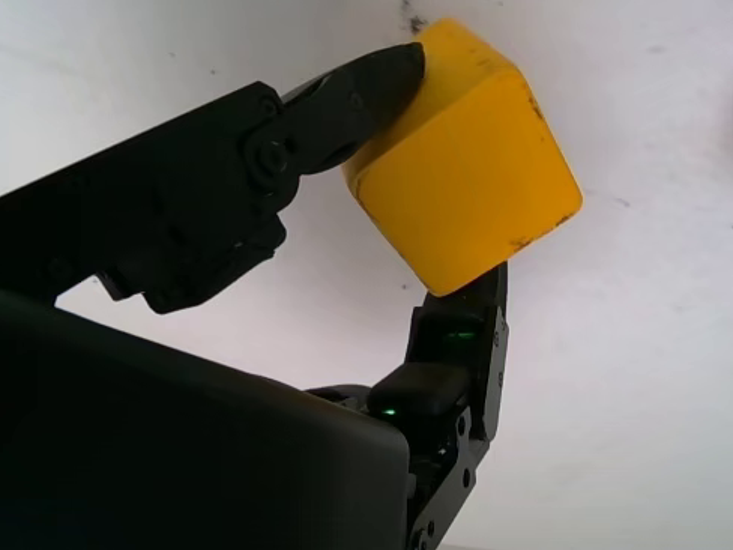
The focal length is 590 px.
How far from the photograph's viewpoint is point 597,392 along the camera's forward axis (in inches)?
14.26

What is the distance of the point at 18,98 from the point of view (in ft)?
0.76

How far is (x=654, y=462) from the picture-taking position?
43.2 centimetres

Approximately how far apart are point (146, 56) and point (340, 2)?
75 mm

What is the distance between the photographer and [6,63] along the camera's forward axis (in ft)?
0.72

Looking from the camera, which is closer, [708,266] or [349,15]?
[349,15]

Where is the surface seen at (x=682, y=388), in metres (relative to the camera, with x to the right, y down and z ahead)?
(0.187, 0.067, 0.349)

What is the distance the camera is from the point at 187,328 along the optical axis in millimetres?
346

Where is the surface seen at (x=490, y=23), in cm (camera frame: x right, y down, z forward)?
(3.9, -7.9, 18.7)

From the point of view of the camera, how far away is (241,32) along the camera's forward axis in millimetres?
199

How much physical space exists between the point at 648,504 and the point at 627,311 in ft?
0.95

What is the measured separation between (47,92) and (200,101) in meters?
0.06

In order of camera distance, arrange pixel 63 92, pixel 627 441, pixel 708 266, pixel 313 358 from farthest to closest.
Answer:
pixel 627 441, pixel 313 358, pixel 708 266, pixel 63 92

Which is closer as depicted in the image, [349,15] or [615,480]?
[349,15]

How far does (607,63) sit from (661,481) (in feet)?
1.25

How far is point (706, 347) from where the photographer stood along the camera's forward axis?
31.4 cm

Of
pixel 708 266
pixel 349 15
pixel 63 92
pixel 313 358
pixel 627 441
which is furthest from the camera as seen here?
pixel 627 441

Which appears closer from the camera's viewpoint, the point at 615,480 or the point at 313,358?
the point at 313,358

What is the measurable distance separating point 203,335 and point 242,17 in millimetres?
206

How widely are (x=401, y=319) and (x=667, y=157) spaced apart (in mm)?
151

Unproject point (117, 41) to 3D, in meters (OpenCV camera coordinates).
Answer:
(-0.088, -0.082, 0.207)

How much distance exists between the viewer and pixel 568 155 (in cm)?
22.4

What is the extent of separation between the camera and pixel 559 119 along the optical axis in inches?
8.37
